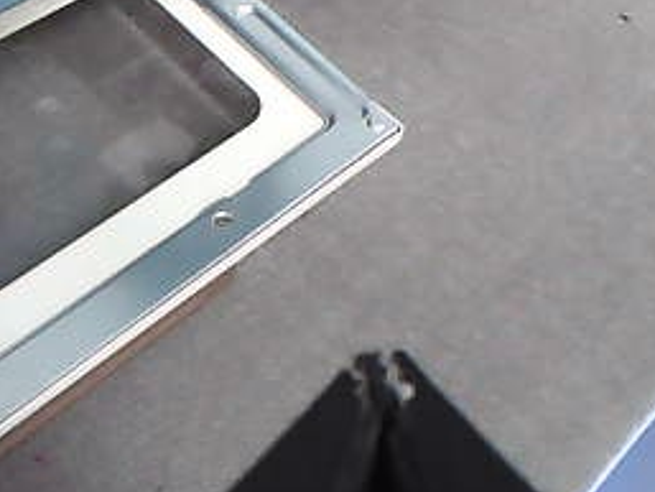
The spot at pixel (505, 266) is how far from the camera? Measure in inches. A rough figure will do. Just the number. 19
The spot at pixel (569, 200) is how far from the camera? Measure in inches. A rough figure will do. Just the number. 20
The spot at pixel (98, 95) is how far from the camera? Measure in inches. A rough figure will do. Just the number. 19
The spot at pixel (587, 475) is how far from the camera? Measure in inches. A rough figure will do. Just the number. 17
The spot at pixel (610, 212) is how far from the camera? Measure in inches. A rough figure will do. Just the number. 20
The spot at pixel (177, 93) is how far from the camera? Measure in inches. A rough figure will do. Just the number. 20
